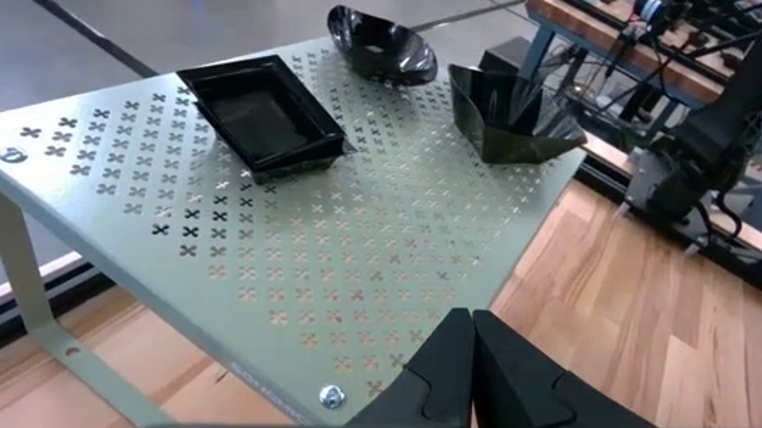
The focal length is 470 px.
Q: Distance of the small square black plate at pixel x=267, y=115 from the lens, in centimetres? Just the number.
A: 24.4
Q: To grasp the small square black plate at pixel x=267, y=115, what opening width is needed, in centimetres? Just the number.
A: 7.3
